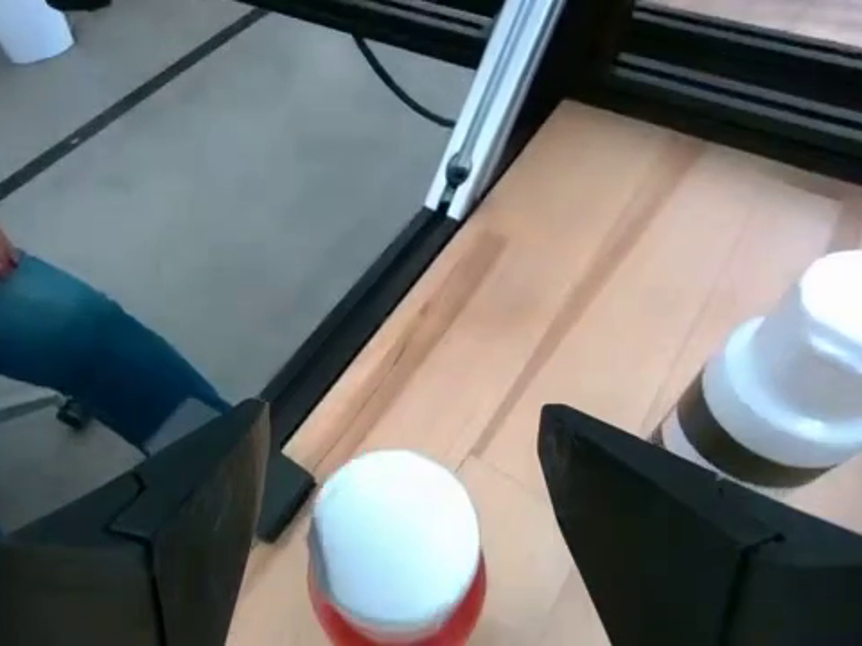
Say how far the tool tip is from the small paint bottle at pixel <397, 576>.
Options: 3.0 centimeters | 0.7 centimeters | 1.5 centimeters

3.0 centimeters

